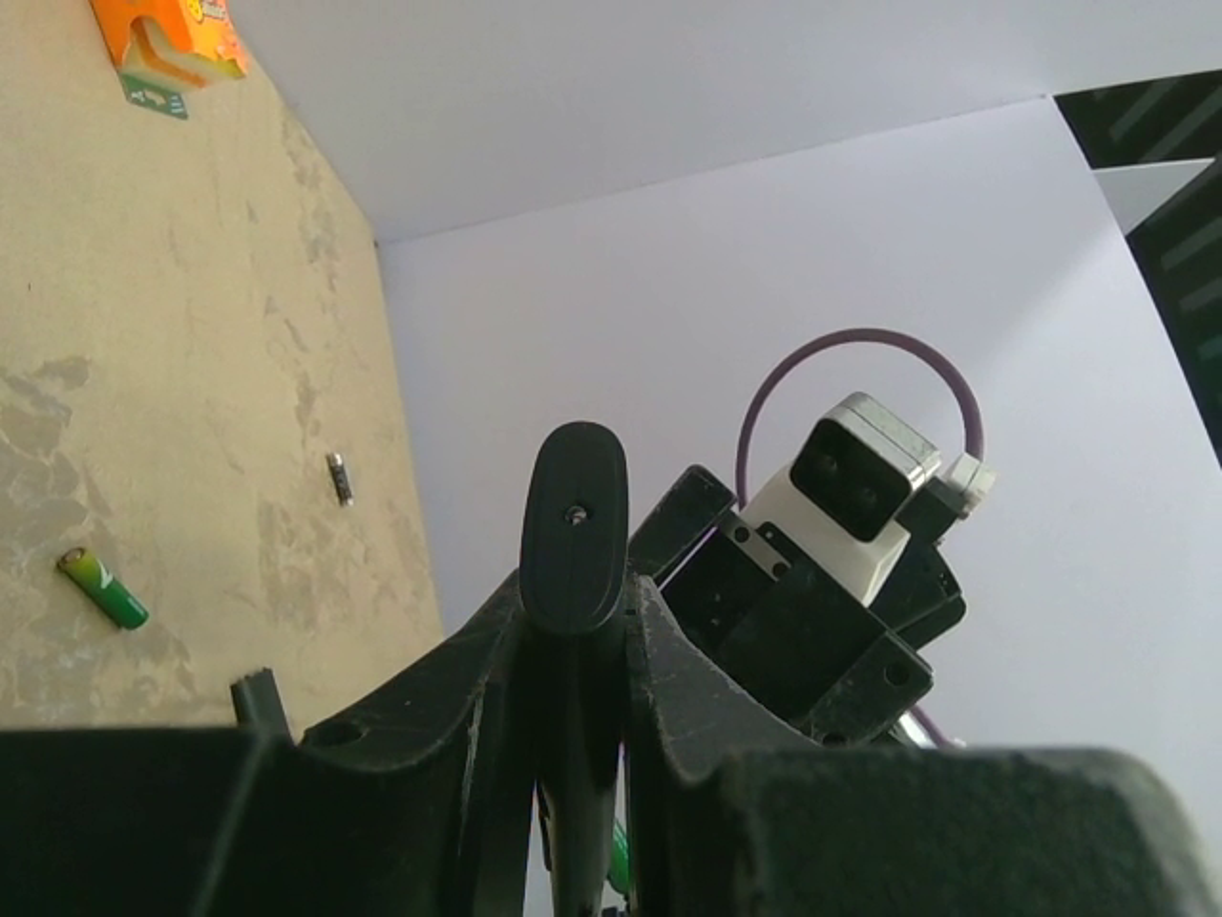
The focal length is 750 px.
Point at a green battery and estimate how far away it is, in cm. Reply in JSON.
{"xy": [83, 568], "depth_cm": 28.6}
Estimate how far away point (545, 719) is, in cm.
10.6
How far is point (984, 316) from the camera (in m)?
0.90
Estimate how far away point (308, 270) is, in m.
0.64
